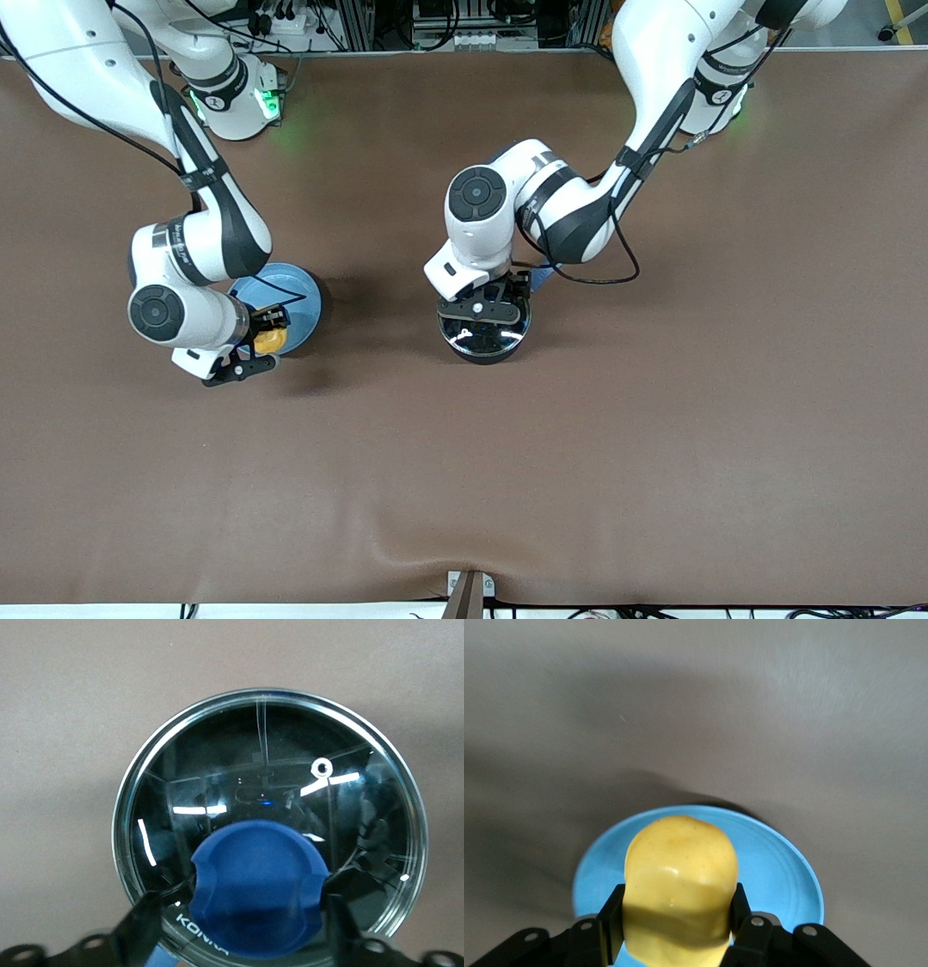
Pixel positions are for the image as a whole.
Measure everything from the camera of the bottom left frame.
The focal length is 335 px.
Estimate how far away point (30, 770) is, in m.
0.273
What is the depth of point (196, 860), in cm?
13.3
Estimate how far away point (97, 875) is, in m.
0.286
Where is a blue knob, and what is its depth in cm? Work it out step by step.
Pixel: (258, 884)
Edge pixels: (248, 956), (267, 821)
Span in pixels = √((267 − 248)² + (956 − 821)²) = 136 px
Actual span ≈ 5.8 cm
Depth = focal length × actual span ÷ span in pixels = 335 × 5.8 ÷ 136 = 14.3 cm
